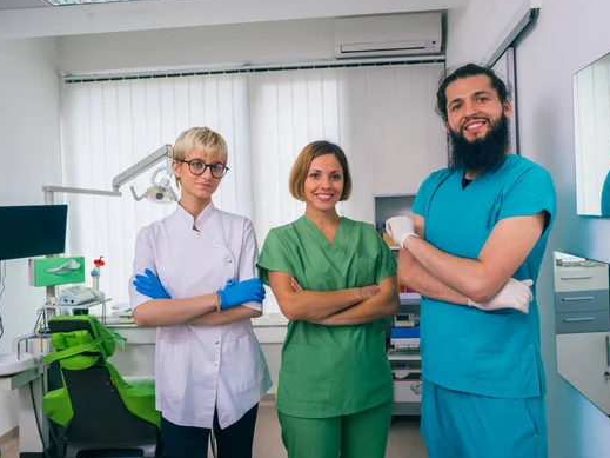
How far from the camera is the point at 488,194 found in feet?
4.08

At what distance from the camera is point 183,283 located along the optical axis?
5.06 ft

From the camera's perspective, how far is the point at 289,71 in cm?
353

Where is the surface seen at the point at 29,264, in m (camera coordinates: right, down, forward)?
(-1.46, 0.19, 2.60)

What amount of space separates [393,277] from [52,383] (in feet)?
7.16

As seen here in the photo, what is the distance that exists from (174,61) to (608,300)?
3.27 meters

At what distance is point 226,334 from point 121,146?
2594 mm

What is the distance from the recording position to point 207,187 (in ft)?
5.15

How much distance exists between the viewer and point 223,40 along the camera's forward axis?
3563 millimetres

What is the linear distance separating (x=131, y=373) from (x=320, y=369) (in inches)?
103

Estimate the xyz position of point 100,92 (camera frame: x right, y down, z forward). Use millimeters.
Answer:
(-1550, -1035, 3706)

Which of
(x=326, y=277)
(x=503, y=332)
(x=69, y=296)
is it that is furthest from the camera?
(x=69, y=296)

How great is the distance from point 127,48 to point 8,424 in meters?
2.69

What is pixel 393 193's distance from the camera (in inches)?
124

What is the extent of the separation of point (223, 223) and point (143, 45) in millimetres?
2600

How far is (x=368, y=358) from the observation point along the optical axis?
1470 mm

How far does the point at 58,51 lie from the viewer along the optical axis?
3.71m

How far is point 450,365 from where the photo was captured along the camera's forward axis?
4.16 ft

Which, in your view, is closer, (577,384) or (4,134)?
(577,384)

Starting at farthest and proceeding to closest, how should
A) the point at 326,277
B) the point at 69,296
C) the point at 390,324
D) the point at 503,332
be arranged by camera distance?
the point at 390,324 > the point at 69,296 > the point at 326,277 > the point at 503,332

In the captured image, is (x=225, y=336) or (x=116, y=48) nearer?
(x=225, y=336)

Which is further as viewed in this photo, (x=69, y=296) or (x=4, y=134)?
(x=4, y=134)

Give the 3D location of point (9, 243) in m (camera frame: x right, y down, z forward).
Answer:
(-1.55, 0.07, 2.58)
